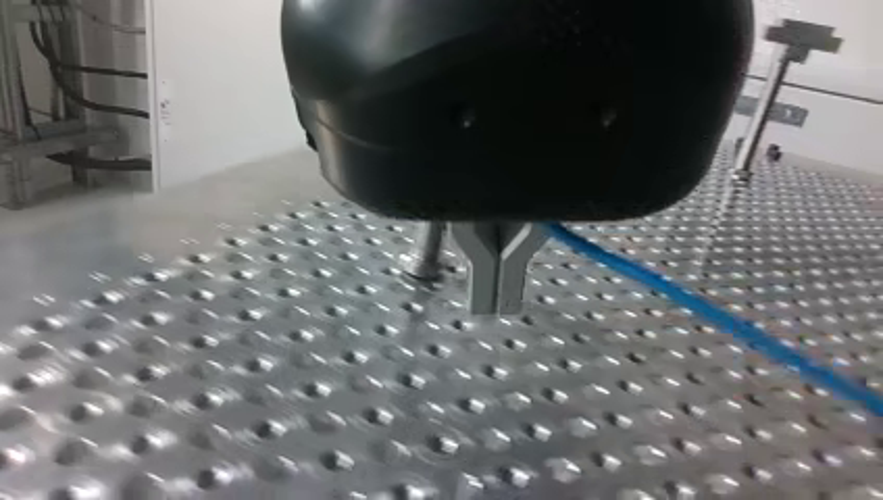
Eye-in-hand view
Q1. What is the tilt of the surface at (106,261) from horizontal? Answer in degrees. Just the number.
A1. 0

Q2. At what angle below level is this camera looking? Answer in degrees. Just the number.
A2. 24

